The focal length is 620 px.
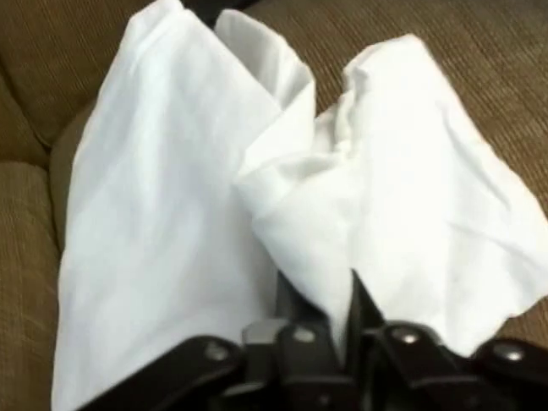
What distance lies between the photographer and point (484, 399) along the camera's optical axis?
0.101 m

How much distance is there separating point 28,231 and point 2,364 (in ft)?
0.446

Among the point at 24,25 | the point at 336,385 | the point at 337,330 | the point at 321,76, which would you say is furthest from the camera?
the point at 24,25

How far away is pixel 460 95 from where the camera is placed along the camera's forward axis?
446 millimetres

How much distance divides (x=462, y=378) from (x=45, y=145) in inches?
24.05

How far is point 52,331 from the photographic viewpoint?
1.525 ft

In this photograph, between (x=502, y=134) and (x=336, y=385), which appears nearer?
(x=336, y=385)

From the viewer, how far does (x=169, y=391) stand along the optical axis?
104 millimetres

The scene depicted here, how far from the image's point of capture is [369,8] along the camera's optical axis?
1.714 ft

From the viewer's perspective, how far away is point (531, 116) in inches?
16.86

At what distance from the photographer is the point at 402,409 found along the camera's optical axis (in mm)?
112

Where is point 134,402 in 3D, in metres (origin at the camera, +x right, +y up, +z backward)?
(-0.023, -0.033, -0.100)

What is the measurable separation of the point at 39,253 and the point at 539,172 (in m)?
0.382

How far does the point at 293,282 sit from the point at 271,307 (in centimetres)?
1.7

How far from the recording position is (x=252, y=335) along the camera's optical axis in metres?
0.137

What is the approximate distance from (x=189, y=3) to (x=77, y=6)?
0.112 m

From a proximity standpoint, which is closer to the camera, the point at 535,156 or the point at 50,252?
the point at 535,156

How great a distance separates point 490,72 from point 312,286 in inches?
13.83

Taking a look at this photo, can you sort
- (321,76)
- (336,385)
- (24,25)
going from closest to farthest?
(336,385)
(321,76)
(24,25)

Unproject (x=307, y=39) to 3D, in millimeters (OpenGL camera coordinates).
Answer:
(25, 133, -517)

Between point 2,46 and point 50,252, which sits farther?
point 2,46

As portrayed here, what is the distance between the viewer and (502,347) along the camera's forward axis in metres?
0.125

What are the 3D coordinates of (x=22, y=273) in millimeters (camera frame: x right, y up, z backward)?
(-205, -55, -485)
